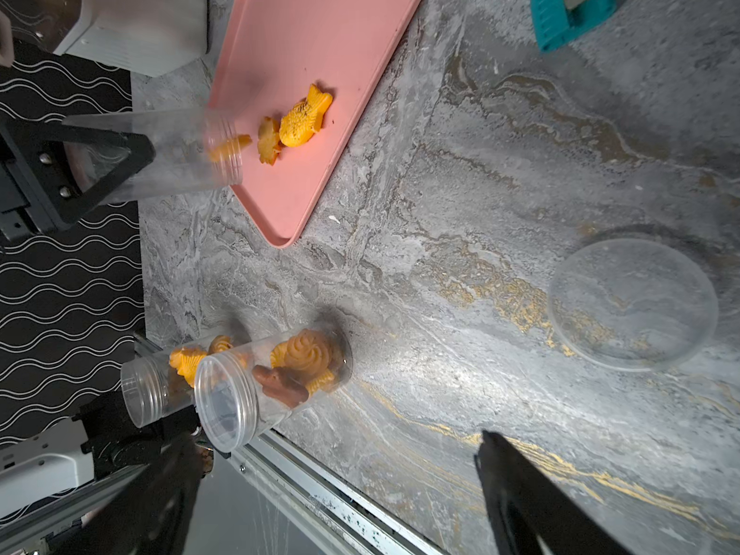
What's the depth of the surface at (x=44, y=408) in this frame? Round it. Say it as you would aloud.
fifty-six centimetres

What's the depth of the surface at (x=643, y=98) in this frame? Round it. Say it as you would aloud.
seventeen centimetres

What's the depth of the surface at (x=51, y=342) in this frame? Round it. Say it as you would aloud.
fifty-five centimetres

What's the depth of the surface at (x=365, y=352) in this frame? Round it. Say it as you would aloud.
twenty-nine centimetres

What's the depth of the surface at (x=640, y=87) in this frame? Round it. Say it as you would aloud.
seventeen centimetres

What's the depth of the surface at (x=406, y=374) in this frame? Round it. Say it as you would aloud.
twenty-seven centimetres

